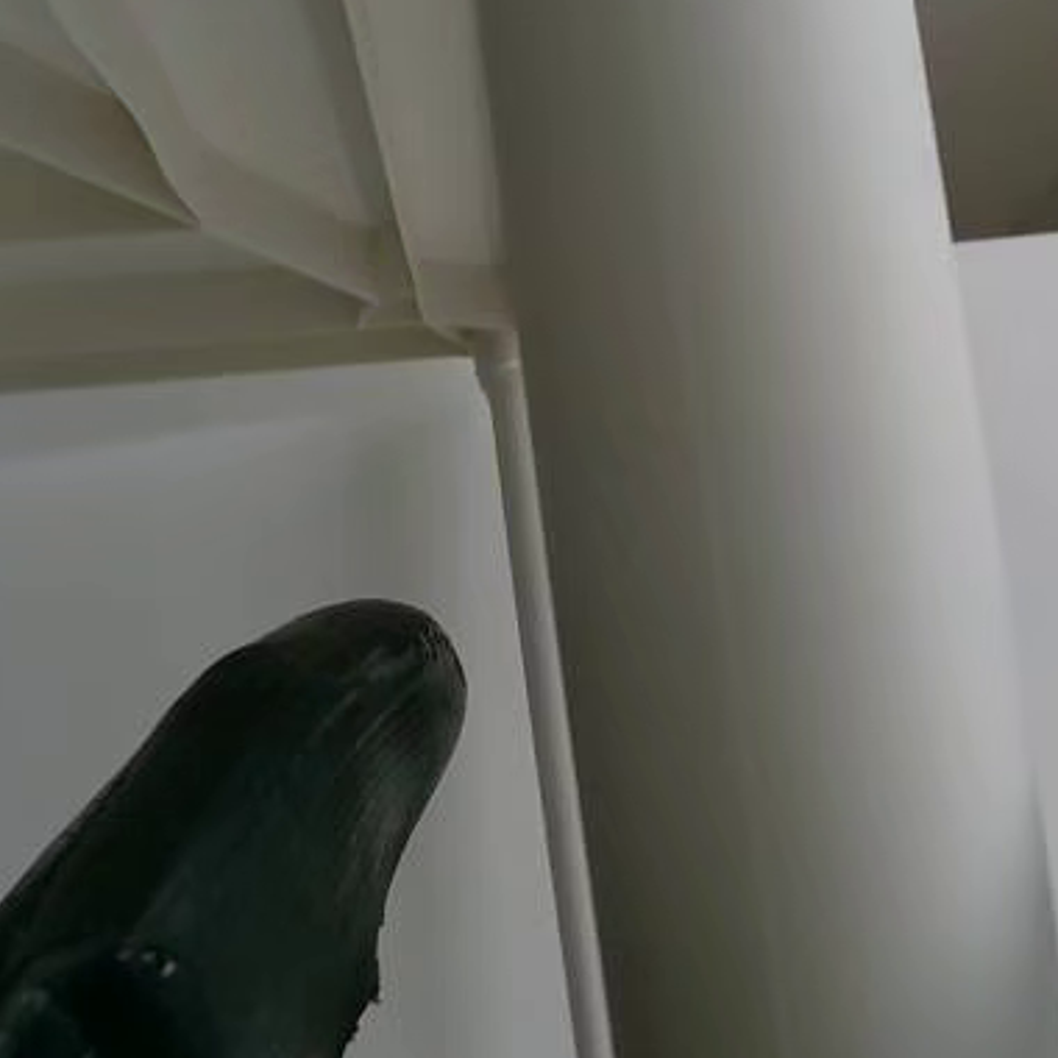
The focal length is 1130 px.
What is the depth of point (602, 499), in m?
0.081
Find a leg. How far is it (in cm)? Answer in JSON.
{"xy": [750, 558], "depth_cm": 7.7}
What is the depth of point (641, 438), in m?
0.079
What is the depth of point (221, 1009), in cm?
6.1
